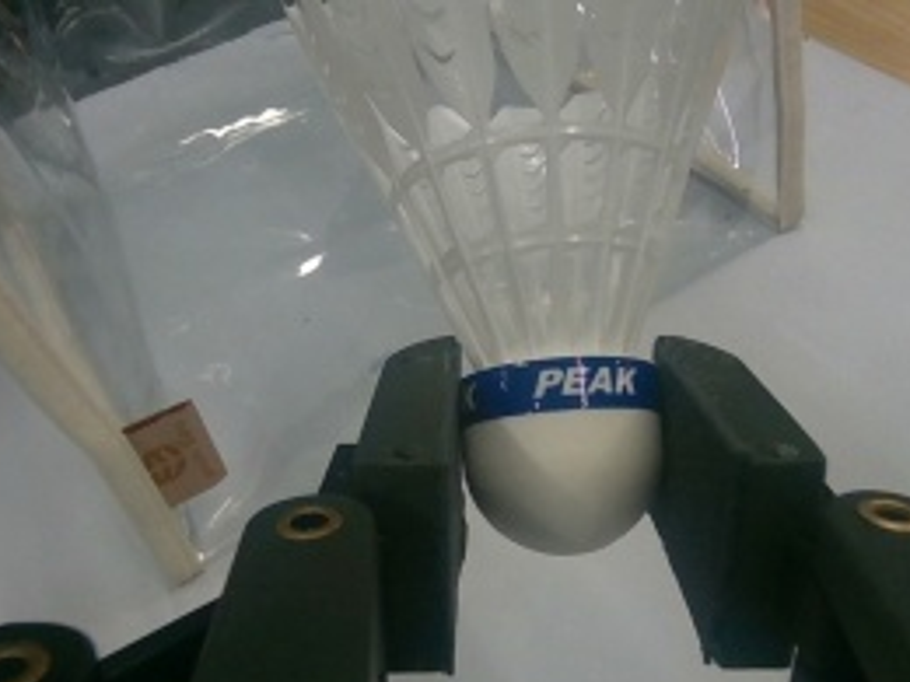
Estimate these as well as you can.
(1) If a depth map placed the small tan tag at (173, 442) at the distance where the white shuttlecock at (523, 106) really is, would the mapped distance for the small tan tag at (173, 442) be too low or too high?
Solution: too low
(2) From the camera's view, can you rule out the white shuttlecock at (523, 106) being to the right of the small tan tag at (173, 442)?
Solution: no
(3) If you edit the photo so the small tan tag at (173, 442) and the white shuttlecock at (523, 106) trade places, would the white shuttlecock at (523, 106) then be on the right or left of the small tan tag at (173, 442)?
Solution: left
(4) Relative to the small tan tag at (173, 442), does the white shuttlecock at (523, 106) belong to the background or the foreground of the shot?
Solution: the foreground
